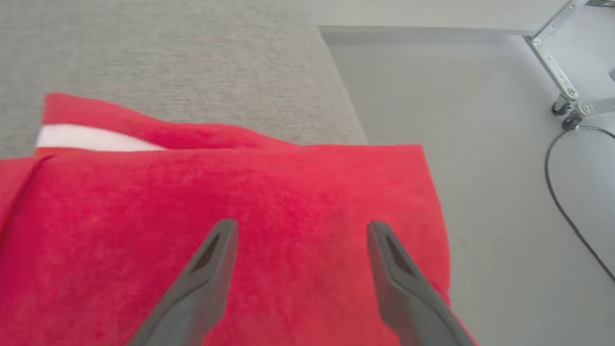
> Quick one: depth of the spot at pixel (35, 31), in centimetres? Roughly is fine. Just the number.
19
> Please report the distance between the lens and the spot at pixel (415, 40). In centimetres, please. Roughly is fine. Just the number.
77
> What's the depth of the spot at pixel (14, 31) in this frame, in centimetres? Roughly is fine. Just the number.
18
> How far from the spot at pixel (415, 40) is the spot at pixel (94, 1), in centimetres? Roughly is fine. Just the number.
71
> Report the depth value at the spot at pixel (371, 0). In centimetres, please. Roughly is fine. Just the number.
66
